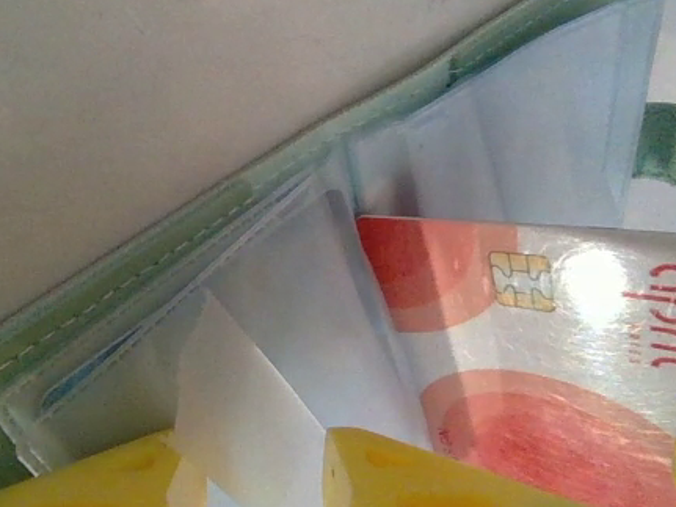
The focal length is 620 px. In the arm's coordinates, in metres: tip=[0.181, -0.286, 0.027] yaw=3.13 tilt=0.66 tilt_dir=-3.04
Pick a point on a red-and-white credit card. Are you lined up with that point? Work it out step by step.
Red-and-white credit card: pixel (562, 372)
Where the gripper would land if it went straight down: (244, 446)
Offset right in the picture ≈ 0.045 m
Offset up in the picture ≈ 0.008 m
Picture right, in the arm's axes = (cos(yaw), sin(yaw)) = (cos(3.13), sin(3.13)) = (-1.000, 0.012)
Picture up, in the arm's axes = (-sin(yaw), cos(yaw)) = (-0.012, -1.000)
Move = offset right * picture right + offset up * picture up = 0.045 * (-1.000, 0.012) + 0.008 * (-0.012, -1.000) = (-0.045, -0.007) m
Target = tip + move = (0.181, -0.286) + (-0.045, -0.007) = (0.136, -0.293) m
Distance to move = sqrt((-0.045)^2 + (-0.007)^2) = 0.046 m
Lined up (within 0.02 m)? 0.046 >= 0.02, so no
